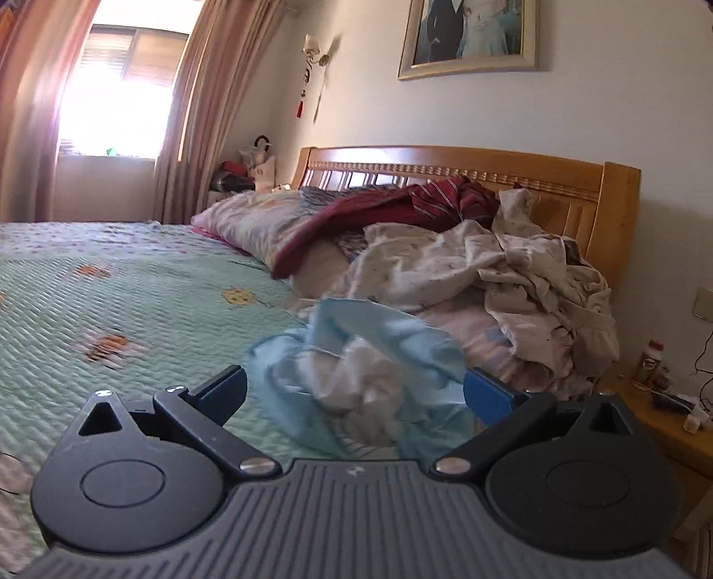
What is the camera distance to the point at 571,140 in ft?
2.913

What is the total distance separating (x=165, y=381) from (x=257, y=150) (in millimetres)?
2470

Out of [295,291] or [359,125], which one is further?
[359,125]

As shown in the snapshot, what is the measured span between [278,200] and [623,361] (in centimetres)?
127.6

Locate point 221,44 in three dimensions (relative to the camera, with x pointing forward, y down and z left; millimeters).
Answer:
(1955, -1950, 1079)

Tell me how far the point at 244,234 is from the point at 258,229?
3.80 inches

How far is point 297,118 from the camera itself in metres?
2.189

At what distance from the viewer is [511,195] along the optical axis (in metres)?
0.628

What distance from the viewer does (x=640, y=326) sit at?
0.679 metres

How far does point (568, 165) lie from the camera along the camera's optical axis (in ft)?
2.517

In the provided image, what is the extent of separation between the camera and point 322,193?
0.980 m

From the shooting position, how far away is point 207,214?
4.999 feet

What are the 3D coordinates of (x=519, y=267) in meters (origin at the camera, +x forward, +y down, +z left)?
(0.451, -0.032, -0.240)

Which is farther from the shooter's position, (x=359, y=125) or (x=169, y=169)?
(x=169, y=169)

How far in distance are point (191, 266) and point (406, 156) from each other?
91.1cm

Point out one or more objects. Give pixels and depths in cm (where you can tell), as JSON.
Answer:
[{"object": "cream patterned garment", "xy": [511, 271], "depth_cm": 45.6}, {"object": "dark red striped garment", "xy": [401, 205], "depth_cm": 76.0}, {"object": "framed portrait", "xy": [467, 35], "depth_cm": 112.4}, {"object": "small jar", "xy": [651, 355]}, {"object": "wooden nightstand", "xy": [664, 423]}, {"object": "crumpled light blue garment", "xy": [432, 358]}]

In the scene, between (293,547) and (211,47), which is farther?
(211,47)

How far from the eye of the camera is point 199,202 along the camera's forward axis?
7.424 ft
